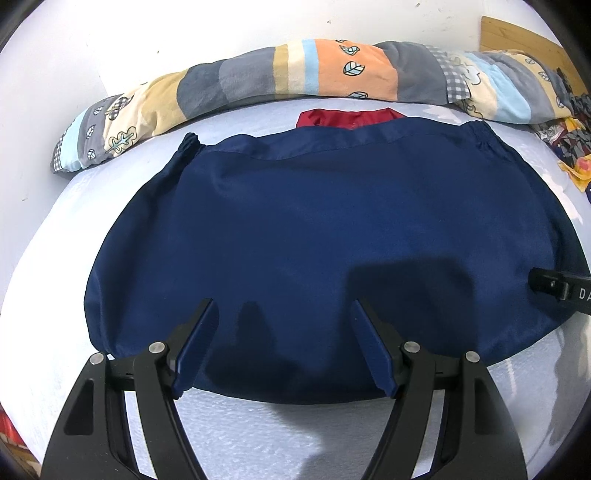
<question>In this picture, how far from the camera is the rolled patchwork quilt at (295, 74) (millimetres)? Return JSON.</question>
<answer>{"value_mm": 356}</answer>
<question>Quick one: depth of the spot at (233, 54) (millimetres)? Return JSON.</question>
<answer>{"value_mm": 667}</answer>
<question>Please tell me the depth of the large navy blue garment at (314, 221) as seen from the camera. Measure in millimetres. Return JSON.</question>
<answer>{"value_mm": 156}</answer>
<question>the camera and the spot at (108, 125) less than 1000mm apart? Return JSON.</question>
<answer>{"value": true}</answer>
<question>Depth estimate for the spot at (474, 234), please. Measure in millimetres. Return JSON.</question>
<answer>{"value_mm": 119}</answer>
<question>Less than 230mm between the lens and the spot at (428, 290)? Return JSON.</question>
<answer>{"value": true}</answer>
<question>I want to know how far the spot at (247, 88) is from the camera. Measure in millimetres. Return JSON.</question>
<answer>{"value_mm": 380}</answer>
